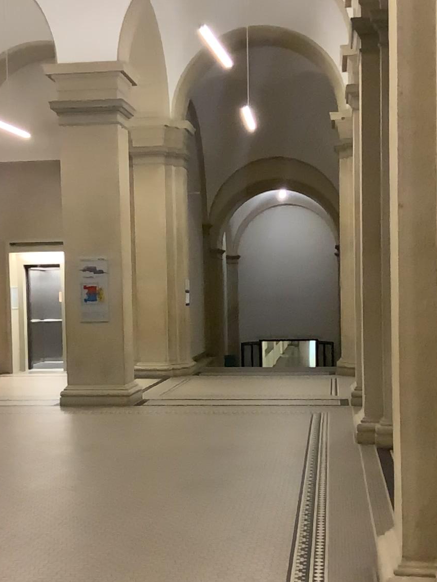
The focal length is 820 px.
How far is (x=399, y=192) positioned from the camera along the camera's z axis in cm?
394

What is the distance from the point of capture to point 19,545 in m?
4.87

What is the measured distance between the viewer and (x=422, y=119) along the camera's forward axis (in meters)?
3.80

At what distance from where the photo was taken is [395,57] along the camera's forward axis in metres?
3.95

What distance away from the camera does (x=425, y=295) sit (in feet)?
12.4

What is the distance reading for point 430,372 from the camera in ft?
12.4
